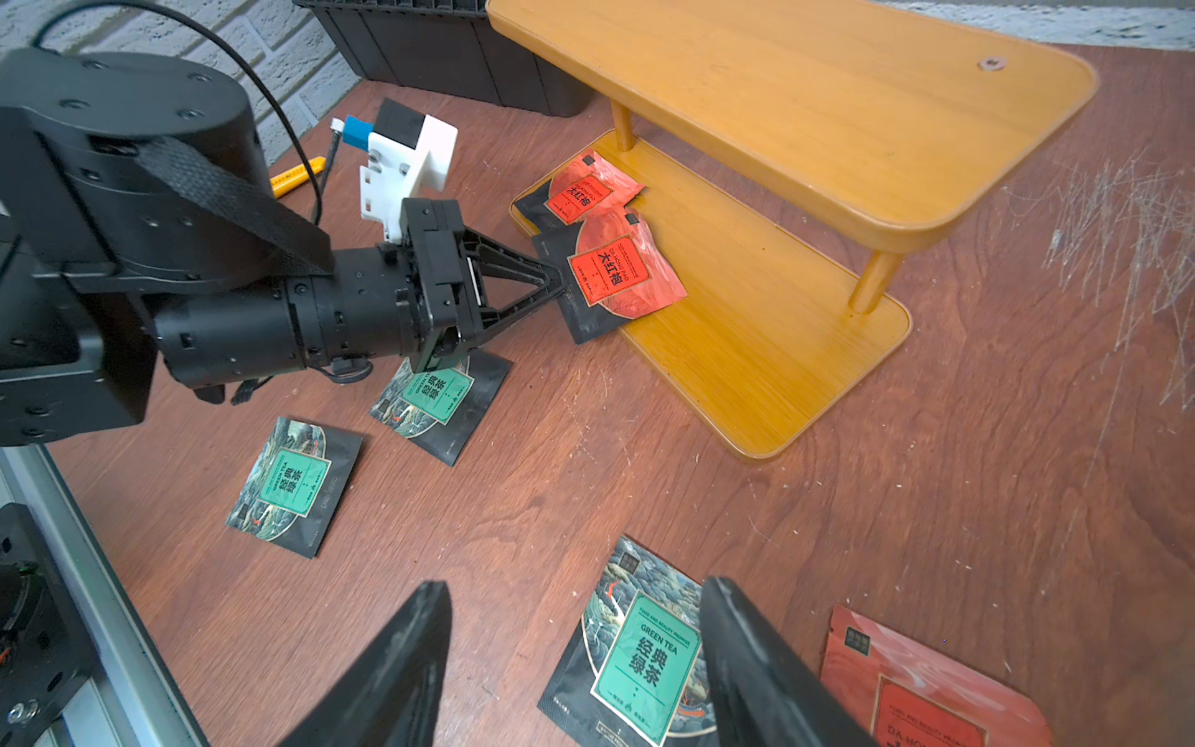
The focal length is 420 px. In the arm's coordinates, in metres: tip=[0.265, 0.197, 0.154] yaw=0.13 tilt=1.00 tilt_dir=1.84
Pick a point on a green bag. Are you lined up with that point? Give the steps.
Green bag: at (638, 652)
Where the gripper would land, going straight down: (637, 618)
Error right in the image: about 0.000 m
Error up in the image: about -0.014 m
Image right, in the arm's axes = (cos(yaw), sin(yaw)) = (cos(0.13), sin(0.13)) = (0.992, 0.130)
Image up, in the arm's axes = (-sin(yaw), cos(yaw)) = (-0.130, 0.992)
Move = error right * image right + error up * image up = 0.000 * (0.992, 0.130) + (-0.014) * (-0.130, 0.992) = (0.002, -0.014) m
Target = tip + move = (0.265, 0.197) + (0.002, -0.014) = (0.267, 0.183) m
Distance to move = sqrt(0.002^2 + (-0.014)^2) = 0.014 m
Lined up (within 0.02 m)? 0.014 < 0.02, so yes
